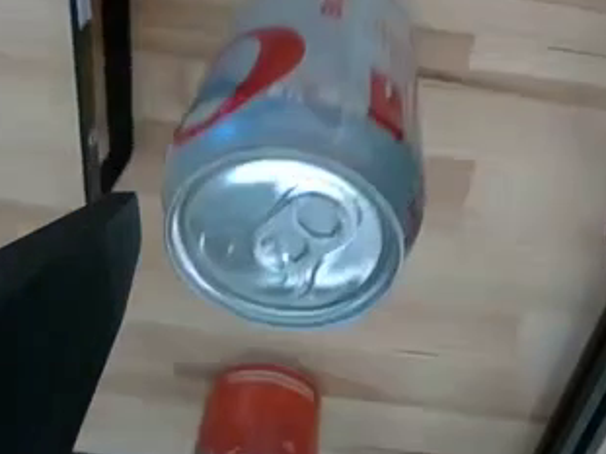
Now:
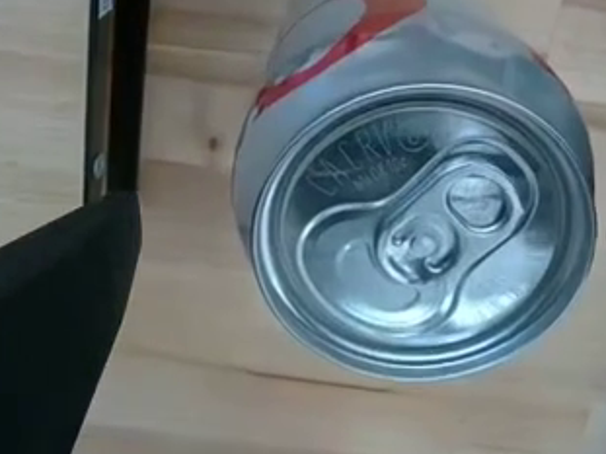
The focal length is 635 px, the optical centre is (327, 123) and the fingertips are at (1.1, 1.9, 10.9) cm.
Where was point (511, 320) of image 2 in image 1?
[354, 294]
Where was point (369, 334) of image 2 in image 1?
[257, 298]
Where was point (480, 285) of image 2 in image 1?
[329, 272]
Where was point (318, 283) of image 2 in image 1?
[218, 267]
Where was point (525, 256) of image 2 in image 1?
[358, 255]
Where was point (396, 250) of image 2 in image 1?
[265, 250]
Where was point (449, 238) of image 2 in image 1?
[301, 243]
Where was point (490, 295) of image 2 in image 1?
[336, 278]
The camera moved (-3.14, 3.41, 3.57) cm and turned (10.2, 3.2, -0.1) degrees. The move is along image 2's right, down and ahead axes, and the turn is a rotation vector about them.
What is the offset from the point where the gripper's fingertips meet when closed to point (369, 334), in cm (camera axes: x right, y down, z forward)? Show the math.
In image 1: (257, 298)
Lens distortion: small
Without the rotation = (257, 298) rotated by (-10.2, -3.2, 0.1) degrees = (214, 429)
Parallax in x = 214 - 369 = -155 px
Pixels from centre = 214 - 327 = -113 px
Depth = (focal length × move right - pixels from centre × move ahead) / parallax = (635 × (-3.14) - (-113) × 3.57) / (-155) = (-1993.9 - (-403.41)) / (-155) = -1590.49 / (-155) = 10.3 cm
Right of the camera = (x - centre x) × depth / focal length = (369 - 327) × 10.3 / 635 = 0.7 cm
Down from the camera = (y - centre y) × depth / focal length = (334 - 123) × 10.3 / 635 = 3.4 cm
Offset = (right, down, depth) - fingertips = (0.7, 3.4, 10.3) - (1.1, 1.9, 10.9) = (-0.4, 1.5, -0.6) cm
Between the fingers? maybe
